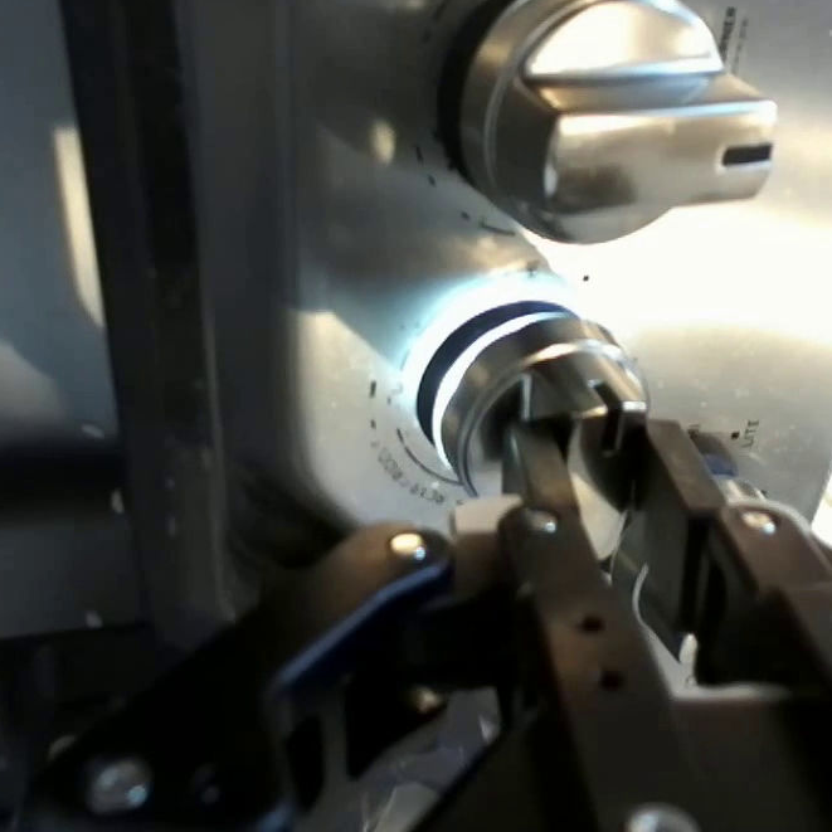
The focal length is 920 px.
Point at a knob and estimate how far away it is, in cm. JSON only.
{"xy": [609, 129], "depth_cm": 13.1}
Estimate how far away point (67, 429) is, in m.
0.230
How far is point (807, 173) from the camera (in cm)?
19.0
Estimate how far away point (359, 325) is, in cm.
18.1
